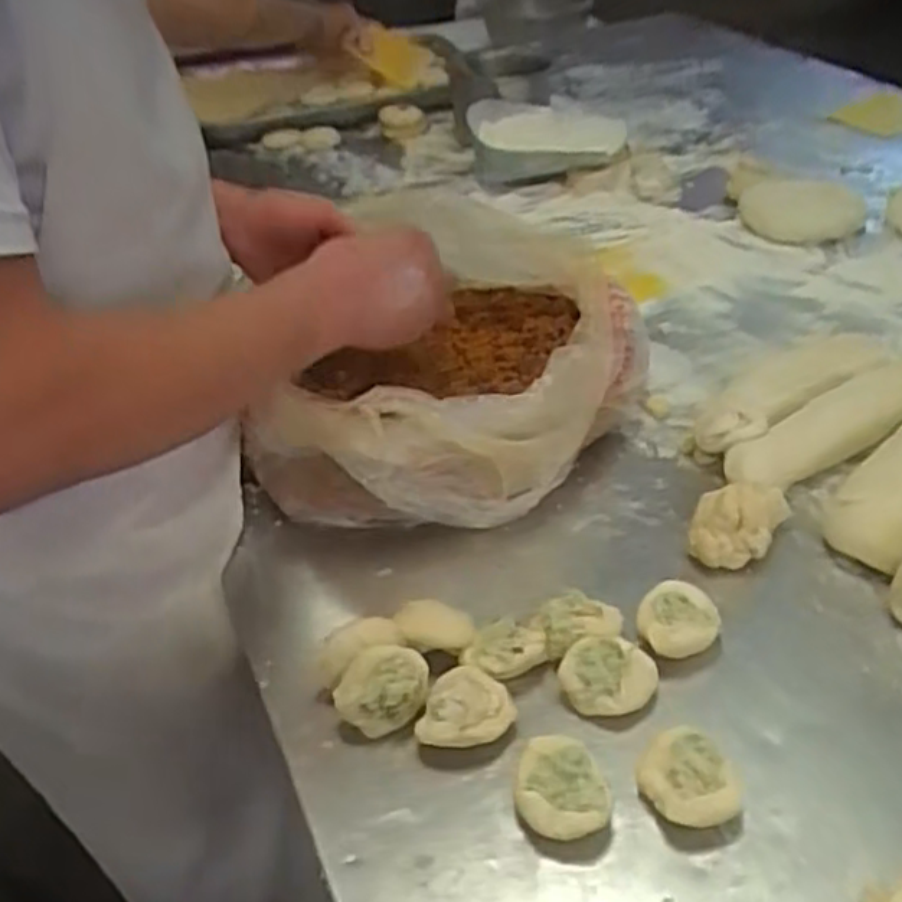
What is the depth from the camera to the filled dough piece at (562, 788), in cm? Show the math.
Opposite edges: (562, 735), (562, 841)
Physical span across the view ≈ 5.6 cm
Span in pixels = 841 - 735 = 106 px
Focal length ≈ 940 px
Depth = focal length * physical span / span in pixels = 940 * 5.6 / 106 = 49.7 cm
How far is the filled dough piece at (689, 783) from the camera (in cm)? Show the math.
Opposite edges: (636, 778), (737, 778)
Physical span across the view ≈ 5.4 cm
Span in pixels = 737 - 636 = 101 px
Depth = focal length * physical span / span in pixels = 940 * 5.4 / 101 = 50.3 cm
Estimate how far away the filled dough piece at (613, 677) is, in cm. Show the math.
Opposite edges: (557, 677), (658, 677)
Physical span across the view ≈ 5.9 cm
Span in pixels = 658 - 557 = 101 px
Depth = focal length * physical span / span in pixels = 940 * 5.9 / 101 = 54.9 cm
